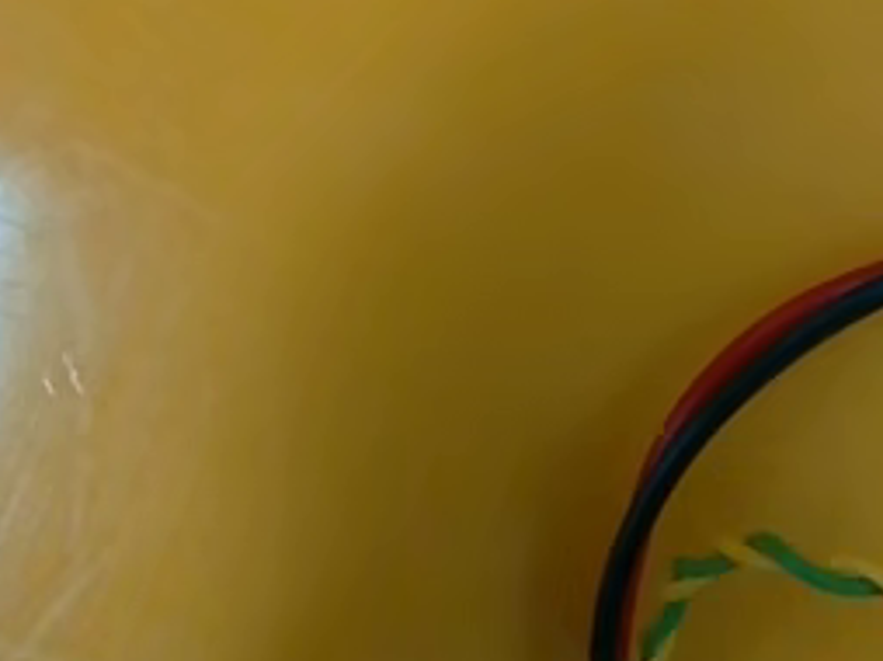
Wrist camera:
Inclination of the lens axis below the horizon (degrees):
65
